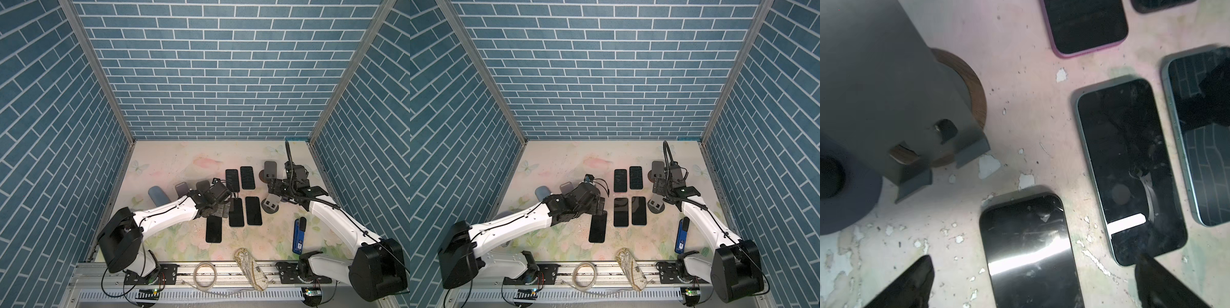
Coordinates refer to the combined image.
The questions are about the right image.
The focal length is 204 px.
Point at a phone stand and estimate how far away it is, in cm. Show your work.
Position in the image: (852, 72)
Endpoints: (826, 133), (914, 26)
Apparent size = √((914 - 826)² + (133 - 26)²) = 139 px
Physical size ≈ 6.9 cm
Depth = focal length · physical size / apparent size = 204 · 6.9 / 139 = 10.1 cm
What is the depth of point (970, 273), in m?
0.177
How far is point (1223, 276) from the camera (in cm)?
19.3
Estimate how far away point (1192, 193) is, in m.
0.189
